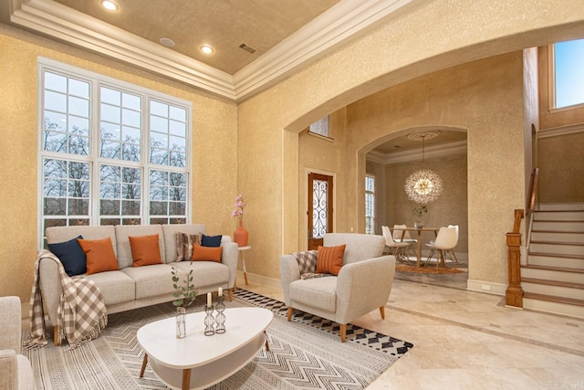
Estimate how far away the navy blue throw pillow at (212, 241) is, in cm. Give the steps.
Edge pixels: (201, 240), (221, 241)
Real span: about 29.8 cm
Span in pixels = sqrt((221 - 201)^2 + (241 - 240)^2) = 20 px
Focal length: about 290 px
Depth = focal length * real span / span in pixels = 290 * 29.8 / 20 = 432.1 cm
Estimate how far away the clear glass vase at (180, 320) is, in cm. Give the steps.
Edge pixels: (180, 305), (181, 338)
Real span: about 22.5 cm
Span in pixels = sqrt((181 - 180)^2 + (338 - 305)^2) = 33 px
Depth = focal length * real span / span in pixels = 290 * 22.5 / 33 = 197.7 cm
